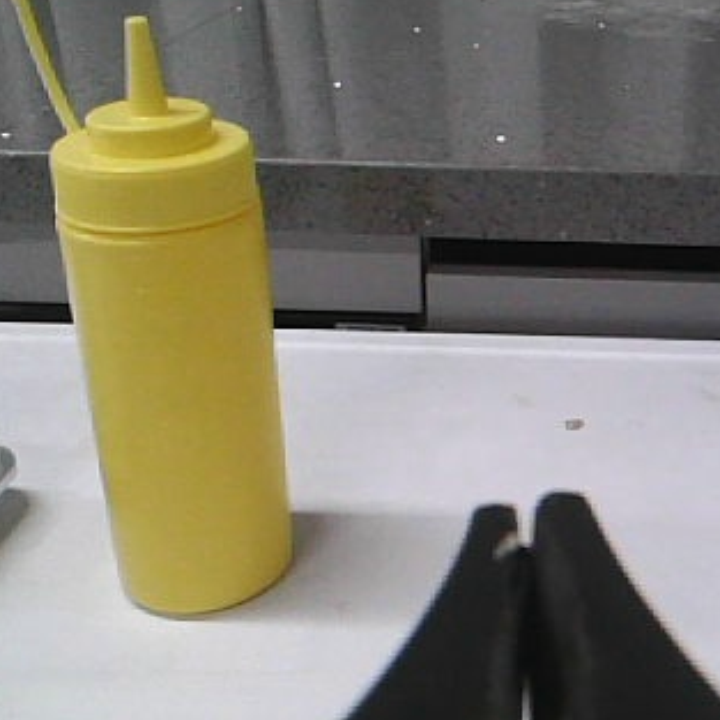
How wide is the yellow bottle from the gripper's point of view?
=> Around 60 mm.
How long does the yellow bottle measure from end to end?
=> Around 198 mm.
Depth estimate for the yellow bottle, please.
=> Around 336 mm.
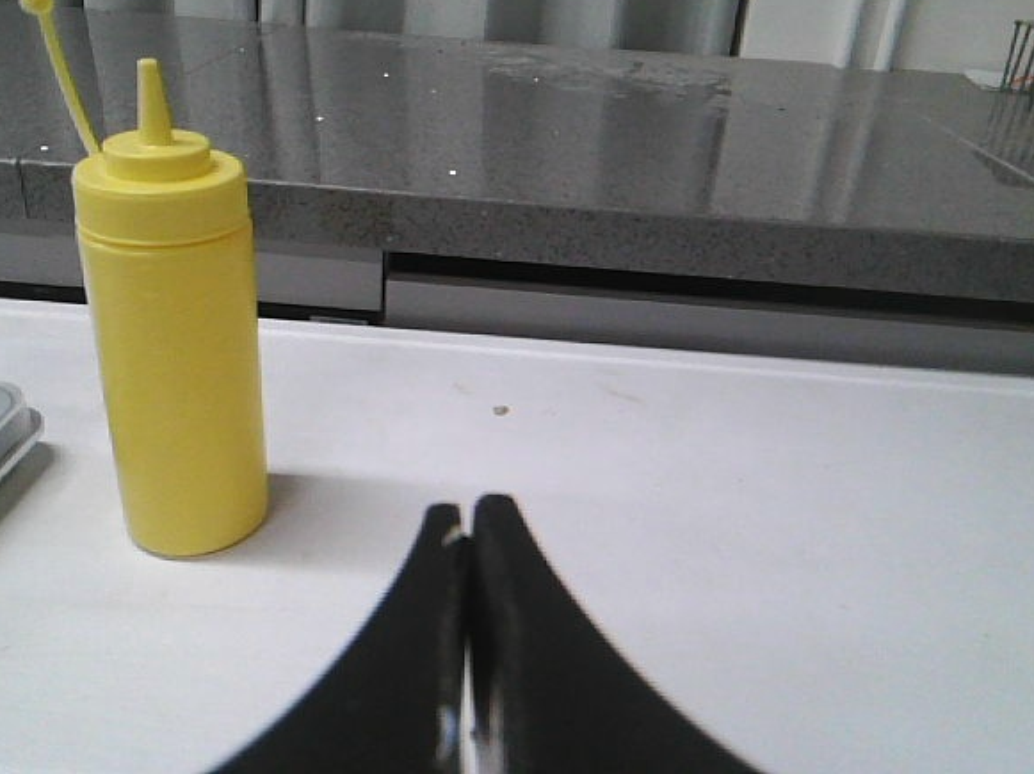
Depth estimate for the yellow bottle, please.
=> Around 306 mm.
